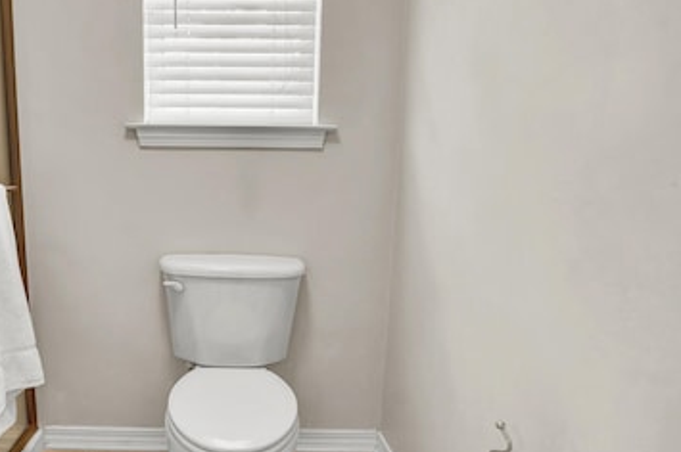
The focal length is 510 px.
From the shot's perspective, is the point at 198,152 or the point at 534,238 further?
the point at 198,152

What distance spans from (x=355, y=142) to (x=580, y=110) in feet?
2.89

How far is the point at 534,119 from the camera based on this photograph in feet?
3.48

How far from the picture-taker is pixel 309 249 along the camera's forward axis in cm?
175

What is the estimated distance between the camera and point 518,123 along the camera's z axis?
3.63 feet

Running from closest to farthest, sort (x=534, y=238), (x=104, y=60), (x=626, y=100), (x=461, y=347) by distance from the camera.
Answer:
(x=626, y=100) < (x=534, y=238) < (x=461, y=347) < (x=104, y=60)

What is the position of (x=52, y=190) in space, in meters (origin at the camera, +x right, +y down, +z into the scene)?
(-0.96, -0.12, 1.55)

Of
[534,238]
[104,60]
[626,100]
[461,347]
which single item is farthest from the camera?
[104,60]

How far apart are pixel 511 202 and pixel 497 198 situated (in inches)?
2.1

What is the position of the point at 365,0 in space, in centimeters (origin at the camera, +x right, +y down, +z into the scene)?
(6, -71, 170)

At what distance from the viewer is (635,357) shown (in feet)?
2.66

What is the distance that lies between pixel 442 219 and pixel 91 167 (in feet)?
3.62

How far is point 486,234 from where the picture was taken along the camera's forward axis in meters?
1.21

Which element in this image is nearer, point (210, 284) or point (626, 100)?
point (626, 100)

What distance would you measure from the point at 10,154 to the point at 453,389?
1.49 metres

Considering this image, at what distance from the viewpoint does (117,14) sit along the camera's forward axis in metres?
1.53

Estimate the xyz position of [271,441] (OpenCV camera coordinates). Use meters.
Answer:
(-0.17, 0.50, 1.15)

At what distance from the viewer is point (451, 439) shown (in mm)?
1338

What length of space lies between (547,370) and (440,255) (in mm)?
502

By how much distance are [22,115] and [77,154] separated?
22cm

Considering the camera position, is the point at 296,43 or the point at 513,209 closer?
the point at 513,209

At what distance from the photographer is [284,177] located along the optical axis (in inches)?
67.0

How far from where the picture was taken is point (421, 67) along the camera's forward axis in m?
1.61
